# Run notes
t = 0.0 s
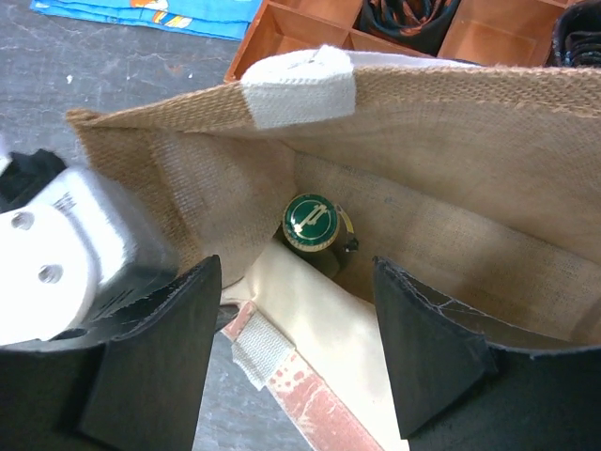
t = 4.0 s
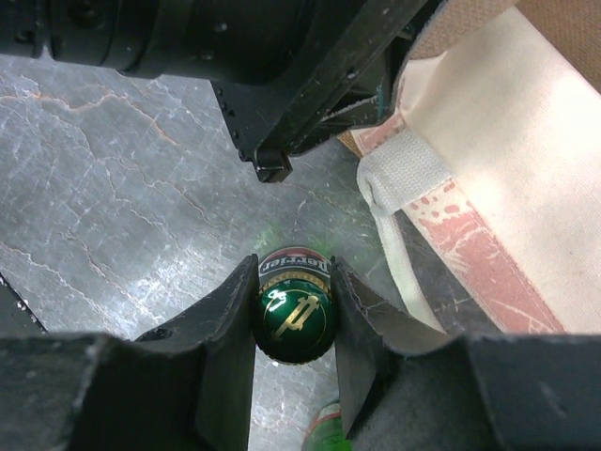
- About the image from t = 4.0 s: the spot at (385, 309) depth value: 0.092m
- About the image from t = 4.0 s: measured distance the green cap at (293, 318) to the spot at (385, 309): 0.034m
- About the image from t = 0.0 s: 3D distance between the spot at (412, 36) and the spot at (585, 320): 0.281m
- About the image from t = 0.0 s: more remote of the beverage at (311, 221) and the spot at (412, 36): the spot at (412, 36)
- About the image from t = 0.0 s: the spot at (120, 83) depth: 0.404m
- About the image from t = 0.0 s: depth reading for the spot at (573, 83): 0.098m
